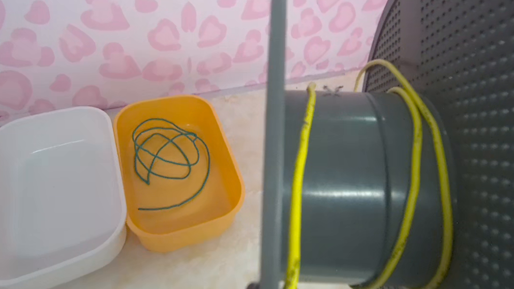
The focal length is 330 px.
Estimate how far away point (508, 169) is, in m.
0.086
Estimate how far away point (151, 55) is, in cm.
61.5
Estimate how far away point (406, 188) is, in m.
0.109
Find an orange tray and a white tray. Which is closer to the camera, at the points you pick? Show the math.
Orange tray: pixel (188, 232), depth ≈ 41.8 cm
White tray: pixel (48, 273), depth ≈ 36.2 cm
Comparison: 36.2 < 41.8
Closer: white tray
